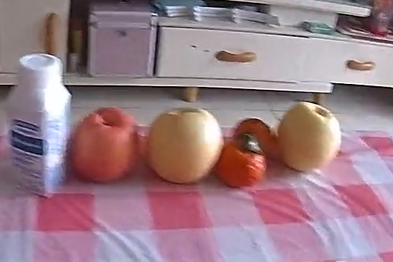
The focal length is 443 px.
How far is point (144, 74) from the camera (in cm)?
149.7
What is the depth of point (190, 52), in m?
1.500
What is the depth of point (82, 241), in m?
0.389
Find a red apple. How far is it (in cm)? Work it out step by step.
Location: (107, 144)
Edge pixels: (104, 107), (104, 183)
Size in the image = 183 - 107 = 76 px
Real size: about 7.8 cm
Distance from the camera = focal length * real size / size in the image = 443 * 7.8 / 76 = 45.5 cm
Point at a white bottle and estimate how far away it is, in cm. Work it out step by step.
Location: (39, 136)
Edge pixels: (8, 124), (69, 124)
Size in the image = 69 - 8 = 61 px
Real size: about 5.9 cm
Distance from the camera = focal length * real size / size in the image = 443 * 5.9 / 61 = 42.8 cm
